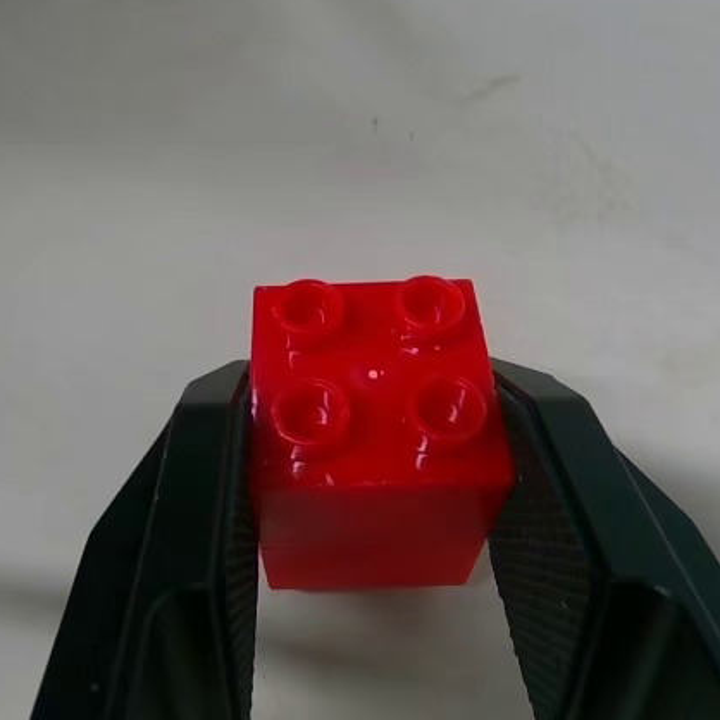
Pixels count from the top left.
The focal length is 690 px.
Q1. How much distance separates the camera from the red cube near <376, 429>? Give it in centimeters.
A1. 7.7

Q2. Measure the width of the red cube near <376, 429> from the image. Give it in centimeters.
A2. 2.8

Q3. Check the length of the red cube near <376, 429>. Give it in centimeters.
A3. 4.3

